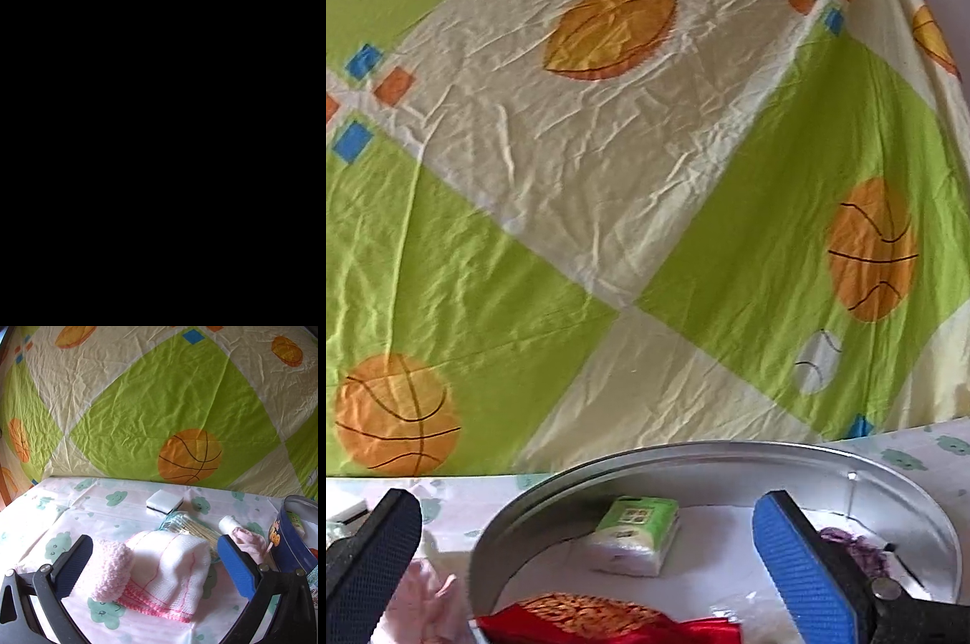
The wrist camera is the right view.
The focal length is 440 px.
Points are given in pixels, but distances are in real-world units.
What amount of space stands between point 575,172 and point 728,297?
19.7 cm

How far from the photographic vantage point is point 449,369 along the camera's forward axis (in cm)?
39.2

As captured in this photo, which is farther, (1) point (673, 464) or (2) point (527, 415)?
(2) point (527, 415)

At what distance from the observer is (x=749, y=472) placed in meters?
0.34

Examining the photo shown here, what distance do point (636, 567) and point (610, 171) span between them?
1.091 ft

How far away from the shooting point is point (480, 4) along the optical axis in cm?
35.8

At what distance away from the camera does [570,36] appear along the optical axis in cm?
37.7

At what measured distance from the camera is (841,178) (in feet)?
1.48

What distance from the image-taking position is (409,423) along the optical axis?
395mm

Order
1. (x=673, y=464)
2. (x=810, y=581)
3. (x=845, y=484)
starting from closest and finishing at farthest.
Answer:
1. (x=810, y=581)
2. (x=845, y=484)
3. (x=673, y=464)

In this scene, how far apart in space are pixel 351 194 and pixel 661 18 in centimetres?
36.8

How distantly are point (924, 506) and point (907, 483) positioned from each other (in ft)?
0.08

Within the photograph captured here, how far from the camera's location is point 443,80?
1.183 ft

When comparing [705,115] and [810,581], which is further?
[705,115]

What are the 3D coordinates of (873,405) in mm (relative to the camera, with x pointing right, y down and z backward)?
(276, 93, -478)

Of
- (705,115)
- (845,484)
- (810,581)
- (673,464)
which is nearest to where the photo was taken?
(810,581)

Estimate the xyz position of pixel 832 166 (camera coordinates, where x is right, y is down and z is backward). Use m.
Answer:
(0.212, -0.179, -0.449)

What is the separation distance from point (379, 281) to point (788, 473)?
407 millimetres

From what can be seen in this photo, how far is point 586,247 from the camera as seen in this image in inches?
15.82

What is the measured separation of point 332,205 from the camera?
13.86 inches

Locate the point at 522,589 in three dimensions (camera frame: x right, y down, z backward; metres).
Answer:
(-0.075, 0.167, -0.230)

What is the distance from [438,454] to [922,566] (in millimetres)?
454

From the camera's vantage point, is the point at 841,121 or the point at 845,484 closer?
the point at 845,484
